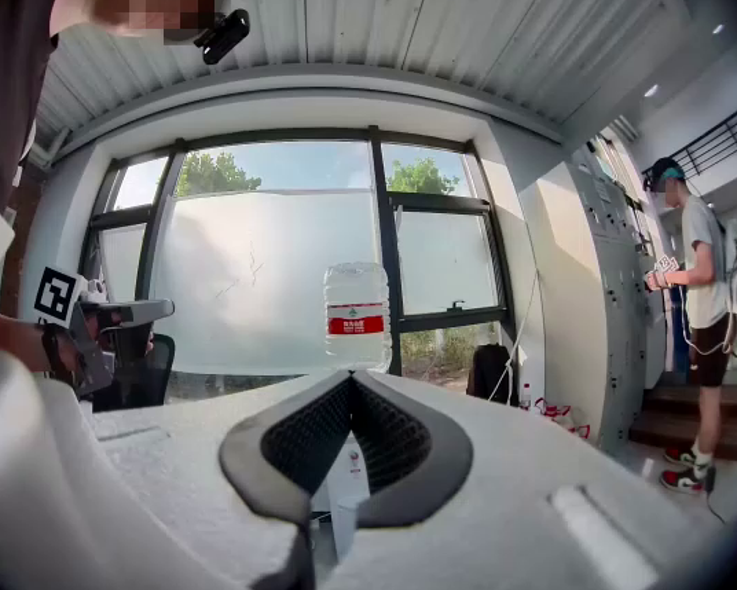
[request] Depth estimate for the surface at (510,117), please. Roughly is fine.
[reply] 1.3 metres
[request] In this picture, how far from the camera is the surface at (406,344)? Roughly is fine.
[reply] 1.3 metres
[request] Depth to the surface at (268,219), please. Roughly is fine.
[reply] 1.2 metres
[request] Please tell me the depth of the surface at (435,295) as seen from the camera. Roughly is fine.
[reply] 1.3 metres
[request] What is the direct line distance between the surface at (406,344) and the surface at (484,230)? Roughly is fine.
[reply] 1.0 metres
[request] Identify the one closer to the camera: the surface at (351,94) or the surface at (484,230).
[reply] The surface at (351,94)
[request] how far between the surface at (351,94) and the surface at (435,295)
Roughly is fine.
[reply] 1.5 metres
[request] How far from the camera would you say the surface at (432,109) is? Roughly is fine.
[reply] 1.2 metres
